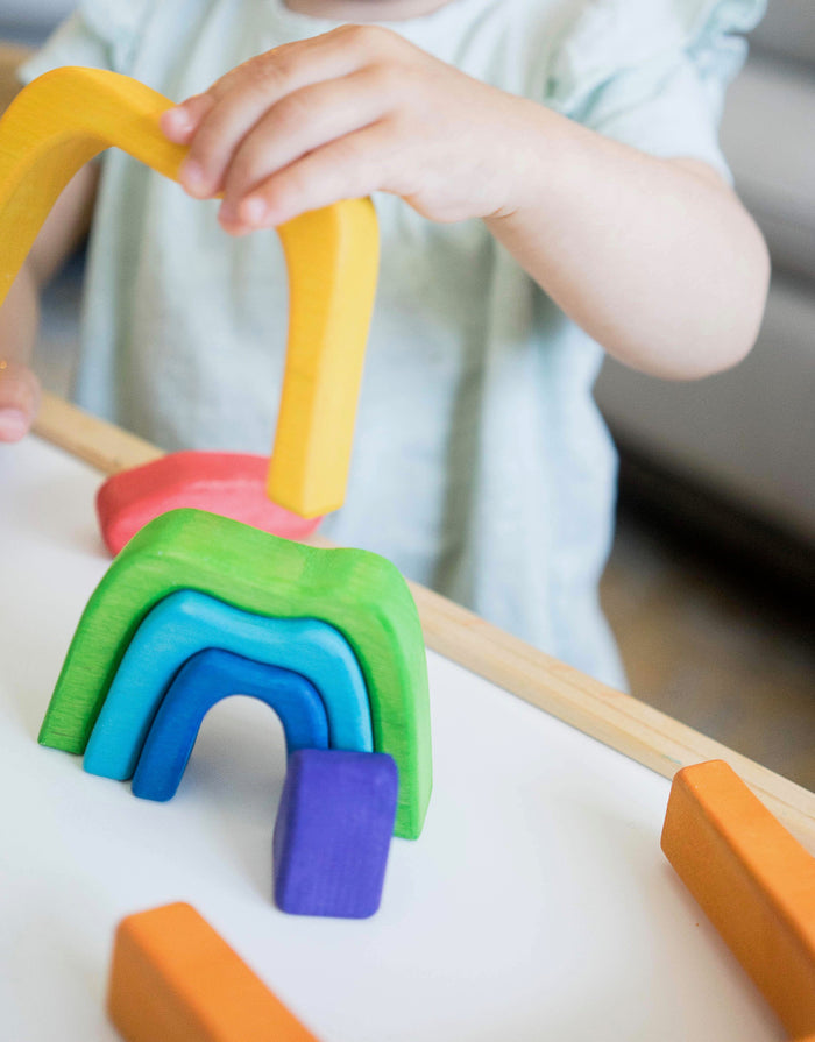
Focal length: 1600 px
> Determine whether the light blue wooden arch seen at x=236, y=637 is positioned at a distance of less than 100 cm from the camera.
Yes.
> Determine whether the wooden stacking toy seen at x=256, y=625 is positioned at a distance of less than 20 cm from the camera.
No.
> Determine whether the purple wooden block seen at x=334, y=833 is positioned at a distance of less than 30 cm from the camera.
No.
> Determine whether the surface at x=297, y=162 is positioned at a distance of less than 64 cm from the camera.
Yes.
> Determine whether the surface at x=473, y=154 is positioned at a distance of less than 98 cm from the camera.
Yes.
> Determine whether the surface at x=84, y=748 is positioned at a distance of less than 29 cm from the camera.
No.
